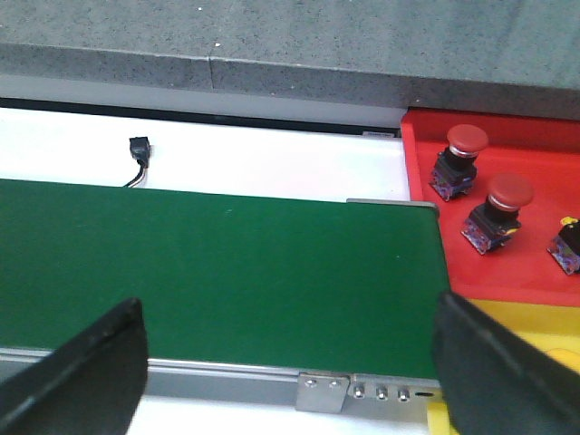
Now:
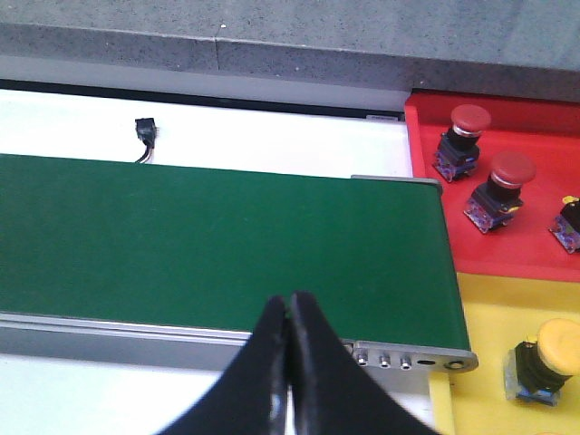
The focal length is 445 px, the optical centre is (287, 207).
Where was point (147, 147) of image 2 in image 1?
[141, 166]
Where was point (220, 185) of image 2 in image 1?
[214, 210]
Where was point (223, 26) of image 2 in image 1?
[217, 45]
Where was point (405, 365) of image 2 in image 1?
[403, 397]
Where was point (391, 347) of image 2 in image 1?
[389, 380]
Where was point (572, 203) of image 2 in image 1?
[570, 224]
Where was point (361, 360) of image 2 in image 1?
[358, 392]
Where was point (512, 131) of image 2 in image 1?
[509, 148]
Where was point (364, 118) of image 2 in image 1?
[361, 134]
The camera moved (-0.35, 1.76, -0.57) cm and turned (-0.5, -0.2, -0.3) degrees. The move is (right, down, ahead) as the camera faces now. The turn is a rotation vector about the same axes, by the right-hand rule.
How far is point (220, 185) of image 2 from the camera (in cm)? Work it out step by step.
In image 1: (214, 210)
Lens distortion: small
With the camera's turn undone = (214, 210) rotated by (0.5, 0.2, 0.3) degrees = (216, 206)
Shift in y = 206 - 185 = 21 px
Pixels from centre = 206 - 207 = -1 px
Depth = (focal length * move down - pixels from centre * move ahead) / shift = (445 * 1.76 - (-1) * (-0.57)) / 21 = (783.2 - 0.57) / 21 = 782.63 / 21 = 37.3 cm
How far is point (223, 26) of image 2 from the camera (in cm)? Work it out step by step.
In image 1: (217, 45)
Lens distortion: small
With the camera's turn undone = (217, 45) rotated by (0.5, 0.2, 0.3) degrees = (219, 40)
Shift in y = 40 - 26 = 14 px
Pixels from centre = 40 - 207 = -167 px
Depth = (focal length * move down - pixels from centre * move ahead) / shift = (445 * 1.76 - (-167) * (-0.57)) / 14 = (783.2 - 95.19) / 14 = 688.01 / 14 = 49.1 cm
